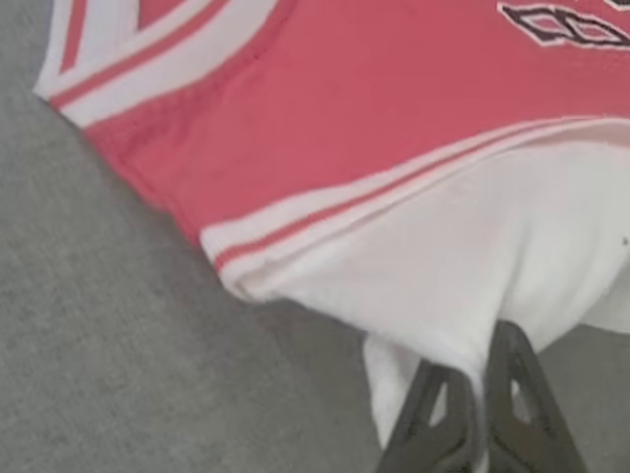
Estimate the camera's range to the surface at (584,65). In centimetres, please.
23.3 centimetres
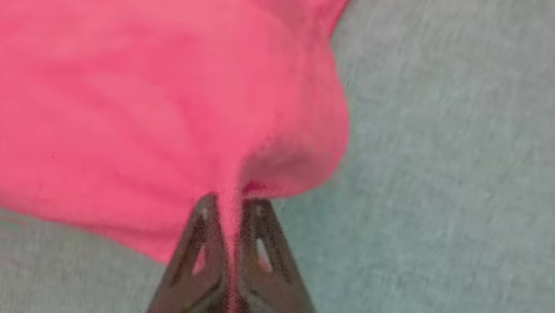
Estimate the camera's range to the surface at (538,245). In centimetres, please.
15.8 centimetres
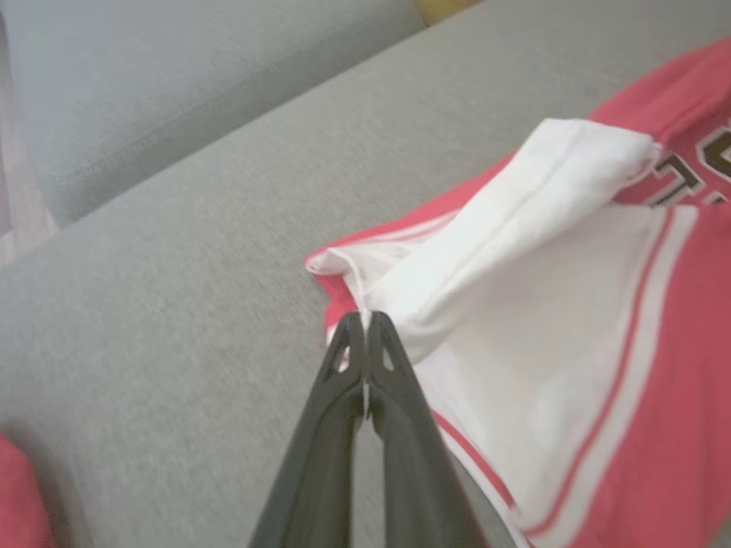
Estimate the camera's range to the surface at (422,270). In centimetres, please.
14.1 centimetres
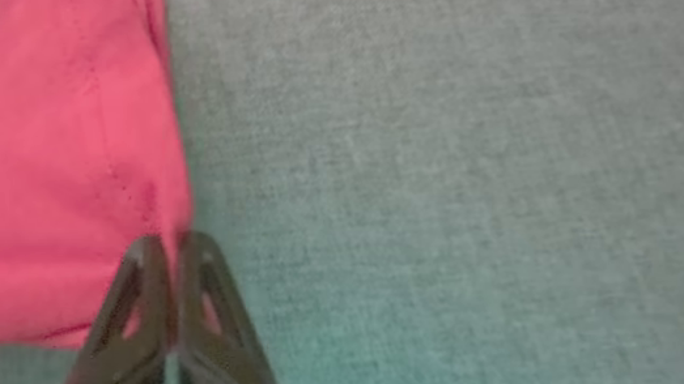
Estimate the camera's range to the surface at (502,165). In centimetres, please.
15.2 centimetres
